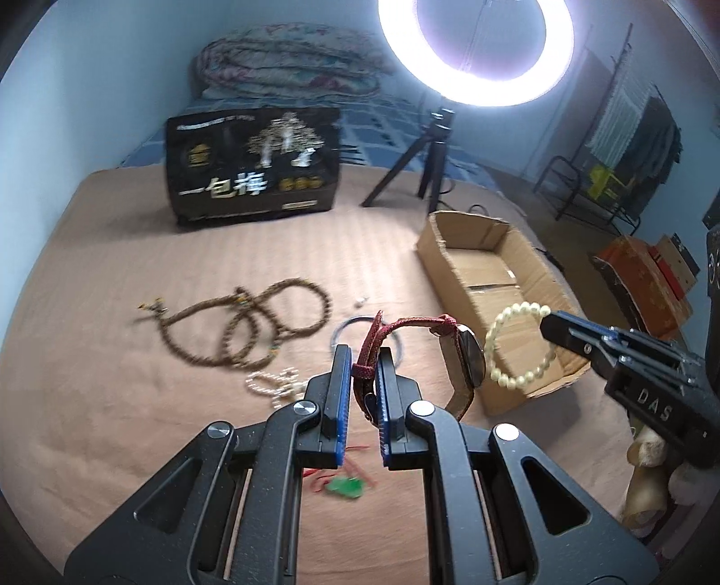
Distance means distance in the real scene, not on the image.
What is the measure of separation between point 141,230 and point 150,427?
0.276m

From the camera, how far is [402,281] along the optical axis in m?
0.350

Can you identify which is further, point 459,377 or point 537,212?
point 537,212

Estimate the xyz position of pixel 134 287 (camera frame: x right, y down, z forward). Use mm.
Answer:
(-269, 5, 248)

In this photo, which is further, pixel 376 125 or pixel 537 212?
pixel 537 212

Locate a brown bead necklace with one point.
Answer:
(243,329)

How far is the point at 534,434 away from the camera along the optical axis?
9.50 inches

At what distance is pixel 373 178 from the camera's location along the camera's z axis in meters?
0.506

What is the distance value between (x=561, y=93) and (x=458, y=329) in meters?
2.335

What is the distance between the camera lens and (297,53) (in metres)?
0.724

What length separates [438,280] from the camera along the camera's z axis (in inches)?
12.93

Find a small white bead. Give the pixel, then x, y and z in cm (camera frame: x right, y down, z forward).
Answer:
(360, 302), at (0.0, 2.0, 31.0)

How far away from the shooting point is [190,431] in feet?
0.596

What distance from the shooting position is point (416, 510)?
17.8 cm

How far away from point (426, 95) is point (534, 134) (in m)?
0.943

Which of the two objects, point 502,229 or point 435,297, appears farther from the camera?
point 502,229

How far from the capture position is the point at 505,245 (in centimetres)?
41.5

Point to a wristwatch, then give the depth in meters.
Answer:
[466, 365], 0.111 meters

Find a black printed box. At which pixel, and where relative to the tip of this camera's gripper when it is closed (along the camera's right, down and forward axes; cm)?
[252, 180], offset (-13.9, -16.8, 19.1)

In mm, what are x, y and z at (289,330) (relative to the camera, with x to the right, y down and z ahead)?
(-71, 46, 267)

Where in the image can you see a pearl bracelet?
(275, 383)

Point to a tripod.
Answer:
[432, 153]

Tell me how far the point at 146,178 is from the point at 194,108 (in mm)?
574
